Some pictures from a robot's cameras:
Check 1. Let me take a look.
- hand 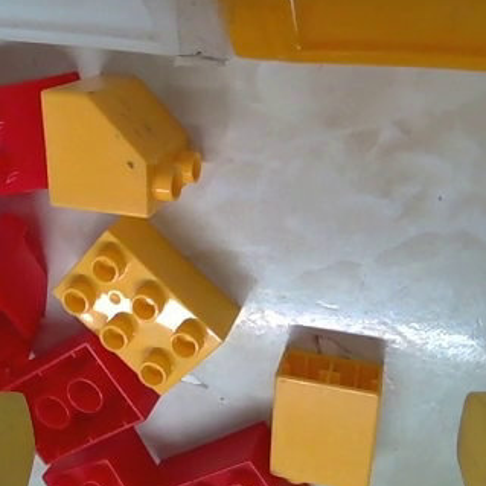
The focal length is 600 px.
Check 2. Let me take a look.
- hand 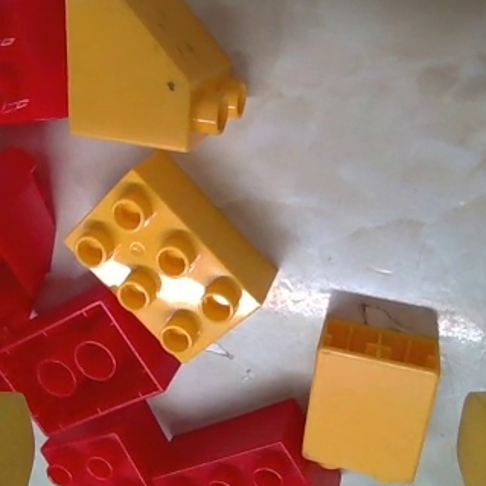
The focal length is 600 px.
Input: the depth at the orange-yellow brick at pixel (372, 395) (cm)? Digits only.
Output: 15.7
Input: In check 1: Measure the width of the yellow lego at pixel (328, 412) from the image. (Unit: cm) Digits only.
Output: 3.1
